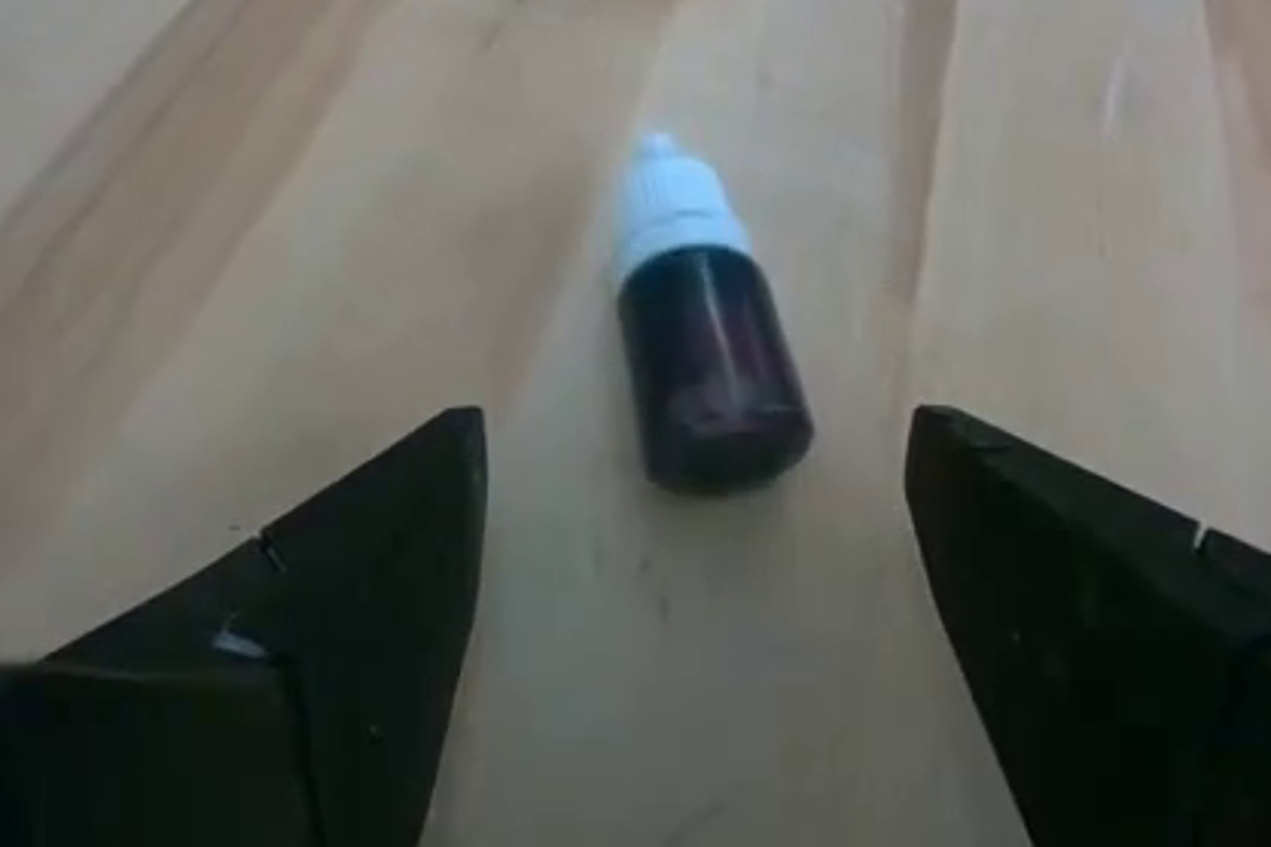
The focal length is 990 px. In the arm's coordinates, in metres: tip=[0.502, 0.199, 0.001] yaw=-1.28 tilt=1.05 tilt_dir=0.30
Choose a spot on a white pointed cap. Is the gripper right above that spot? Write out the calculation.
White pointed cap: at (678, 211)
Where the gripper would land: (720, 458)
Error right in the picture ≈ -0.004 m
Error up in the picture ≈ 0.027 m
Picture right, in the arm's axes = (cos(yaw), sin(yaw)) = (cos(-1.28), sin(-1.28)) = (0.287, -0.958)
Picture up, in the arm's axes = (-sin(yaw), cos(yaw)) = (0.958, 0.287)
Move = error right × picture right + error up × picture up = -0.004 × (0.287, -0.958) + 0.027 × (0.958, 0.287) = (0.025, 0.012) m
Goal = tip + move = (0.502, 0.199) + (0.025, 0.012) = (0.527, 0.211) m
Distance to move = √(0.025² + 0.012²) = 0.028 m
Lined up (within 0.02 m)? 0.028 ≥ 0.02, so no
